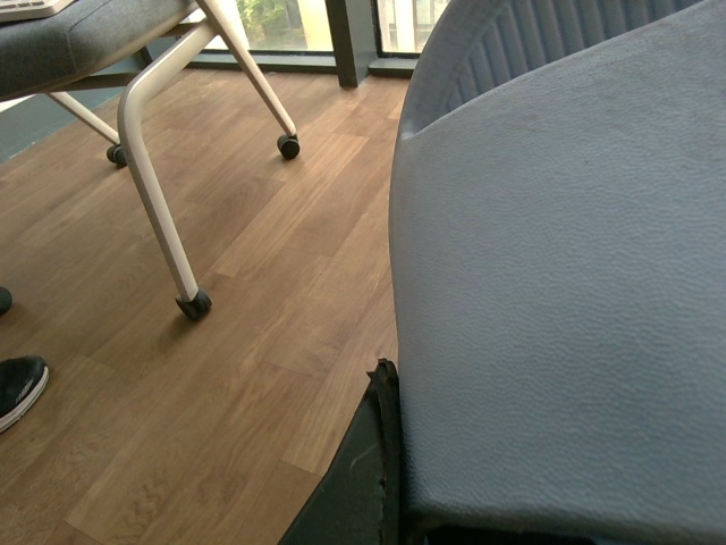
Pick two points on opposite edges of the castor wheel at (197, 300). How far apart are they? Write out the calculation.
Physical size ≈ 4.4 cm
Opposite edges: (184, 311), (206, 295)
Size in the image = √((206 - 184)² + (311 - 295)²) = 27 px
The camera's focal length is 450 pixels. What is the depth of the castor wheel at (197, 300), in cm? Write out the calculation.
Distance = focal length · physical size / size in the image = 450 · 4.4 / 27 = 73.3 cm
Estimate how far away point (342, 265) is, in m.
0.826
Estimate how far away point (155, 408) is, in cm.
66.8
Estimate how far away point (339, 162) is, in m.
1.089
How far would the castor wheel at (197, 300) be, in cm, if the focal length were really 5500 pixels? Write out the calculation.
Distance = focal length · physical size / size in the image = 5500 · 4.4 / 27 = 896.3 cm
